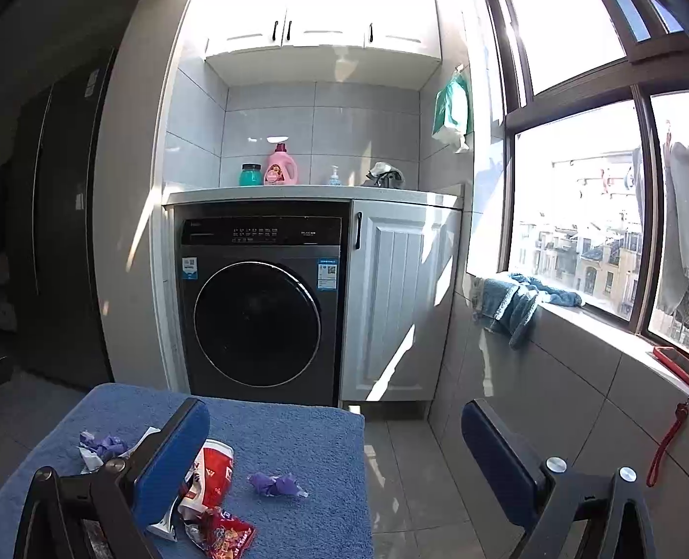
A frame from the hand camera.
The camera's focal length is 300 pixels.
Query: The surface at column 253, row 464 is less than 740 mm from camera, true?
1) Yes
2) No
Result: 1) Yes
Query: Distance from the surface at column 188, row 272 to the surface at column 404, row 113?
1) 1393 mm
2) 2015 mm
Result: 1) 1393 mm
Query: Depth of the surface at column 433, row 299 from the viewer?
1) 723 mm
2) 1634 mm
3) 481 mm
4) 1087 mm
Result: 4) 1087 mm
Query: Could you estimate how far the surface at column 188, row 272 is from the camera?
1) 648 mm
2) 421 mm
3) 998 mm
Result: 3) 998 mm
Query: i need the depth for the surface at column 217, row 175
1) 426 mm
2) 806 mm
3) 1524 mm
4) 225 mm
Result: 3) 1524 mm
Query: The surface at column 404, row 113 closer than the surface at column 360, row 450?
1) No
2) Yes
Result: 1) No
